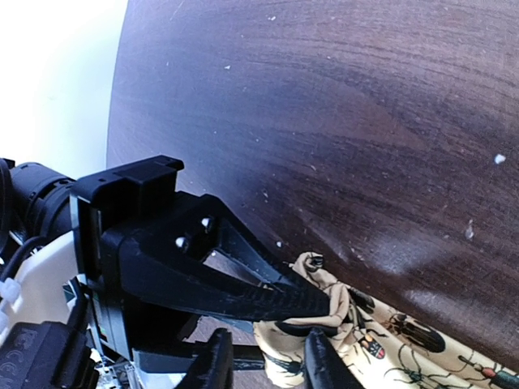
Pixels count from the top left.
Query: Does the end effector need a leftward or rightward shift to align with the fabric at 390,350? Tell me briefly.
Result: Right for the fabric at 390,350.
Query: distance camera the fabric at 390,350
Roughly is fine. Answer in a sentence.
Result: The fabric at 390,350 sits about 9 cm away.
